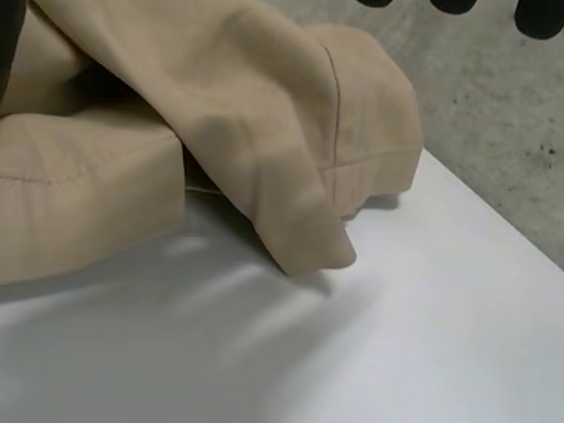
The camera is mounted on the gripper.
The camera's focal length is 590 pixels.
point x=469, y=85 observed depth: 0.591 metres
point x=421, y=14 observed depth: 0.601 metres
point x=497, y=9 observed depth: 0.566 metres
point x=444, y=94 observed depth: 0.604 metres
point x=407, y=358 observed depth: 0.288 metres
